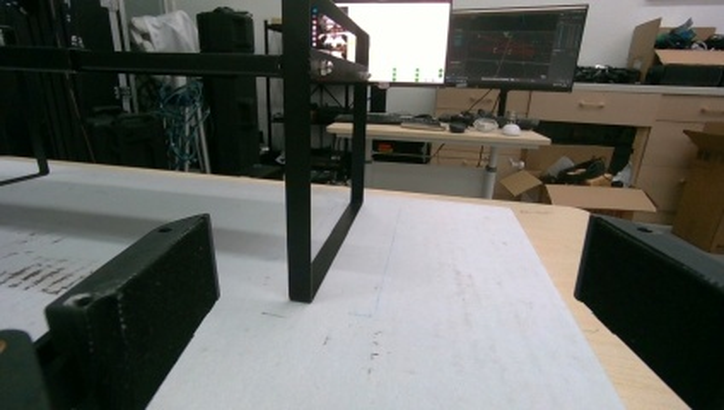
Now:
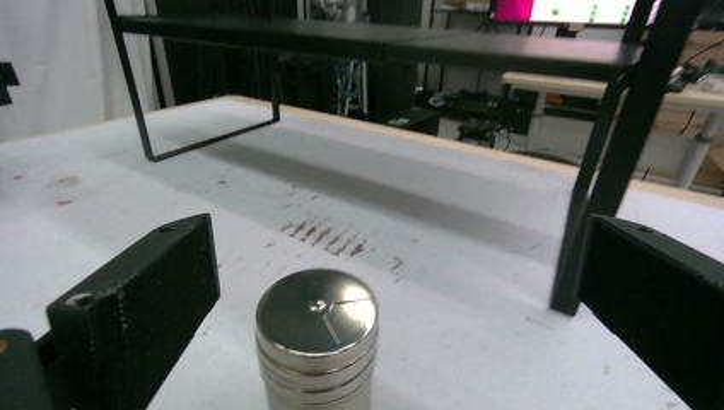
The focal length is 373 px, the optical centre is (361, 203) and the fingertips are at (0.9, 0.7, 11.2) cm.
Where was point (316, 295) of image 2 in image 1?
out of view
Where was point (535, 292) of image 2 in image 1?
[281, 290]
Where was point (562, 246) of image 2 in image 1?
[322, 247]
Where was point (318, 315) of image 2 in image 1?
out of view
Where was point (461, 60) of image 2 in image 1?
[151, 63]
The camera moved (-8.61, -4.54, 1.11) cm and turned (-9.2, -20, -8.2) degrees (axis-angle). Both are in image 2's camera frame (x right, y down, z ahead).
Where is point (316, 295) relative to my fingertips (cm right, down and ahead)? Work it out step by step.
Match in image 1: out of view, so can't triangulate
Estimated depth ≈ 12.8 cm
Right of the camera = (x - centre x) · depth / focal length = (316 - 361) · 12.8 / 373 = -1.5 cm
Down from the camera = (y - centre y) · depth / focal length = (295 - 203) · 12.8 / 373 = 3.2 cm
Offset = (right, down, depth) - fingertips = (-1.5, 3.2, 12.8) - (0.9, 0.7, 11.2) = (-2.4, 2.5, 1.6) cm
Is that point where the fingertips would close? no
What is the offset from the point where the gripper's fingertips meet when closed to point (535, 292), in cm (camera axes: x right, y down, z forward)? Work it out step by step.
Match in image 1: (281, 290)
Lens distortion: small
With the camera's turn undone = (281, 290) rotated by (9.2, 20, 8.2) degrees = (406, 225)
Parallax in x = 406 - 535 = -129 px
Pixels from centre = 406 - 361 = 45 px
Depth = (focal length · move right - pixels from centre · move ahead) / parallax = (373 · (-8.61) - 45 · 1.11) / (-129) = (-3211.53 - 49.95) / (-129) = -3261.48 / (-129) = 25.3 cm
Right of the camera = (x - centre x) · depth / focal length = (535 - 361) · 25.3 / 373 = 11.8 cm
Down from the camera = (y - centre y) · depth / focal length = (292 - 203) · 25.3 / 373 = 6.0 cm
Offset = (right, down, depth) - fingertips = (11.8, 6.0, 25.3) - (0.9, 0.7, 11.2) = (10.9, 5.3, 14.1) cm
Is that point where the fingertips would close? no
